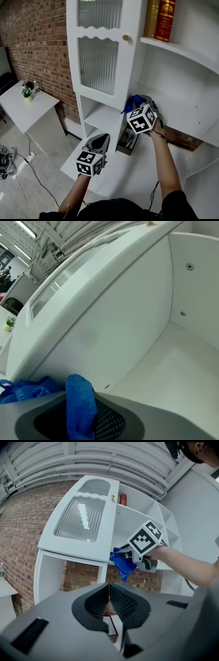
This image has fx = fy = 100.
From the camera, how far is the point at (128,290)?
(A) 36.3 cm
(B) 6.2 cm
(C) 20.1 cm
(D) 11.2 cm
Answer: (D)
Measure the point at (119,258) to the point at (123,305), straight line.
(A) 8.5 cm
(B) 2.9 cm
(C) 5.0 cm
(D) 1.7 cm
Answer: (C)
What depth would a depth sensor at the camera report for the point at (103,320)?
(A) 10.3 cm
(B) 4.9 cm
Answer: (A)
I'd like the distance from the camera to the point at (60,301).
(A) 4.7 cm
(B) 2.8 cm
(C) 7.9 cm
Answer: (C)
